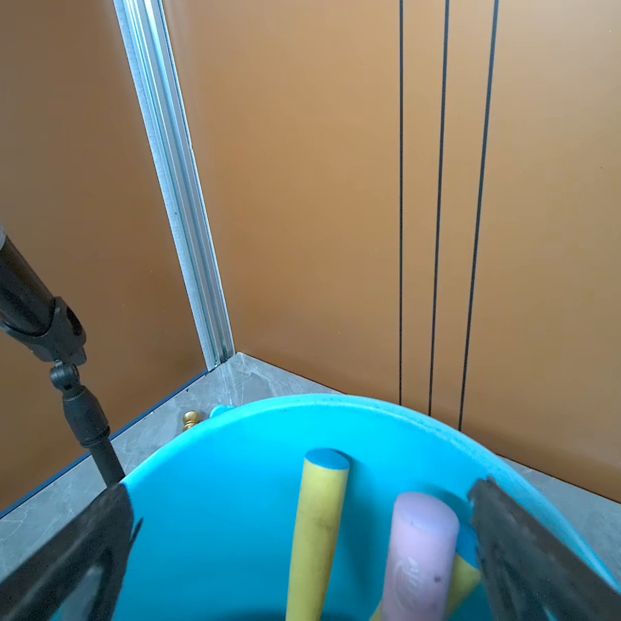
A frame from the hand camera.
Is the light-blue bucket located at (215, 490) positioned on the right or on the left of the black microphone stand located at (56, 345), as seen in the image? Right.
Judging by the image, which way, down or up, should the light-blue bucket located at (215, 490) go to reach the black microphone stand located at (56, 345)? Up.
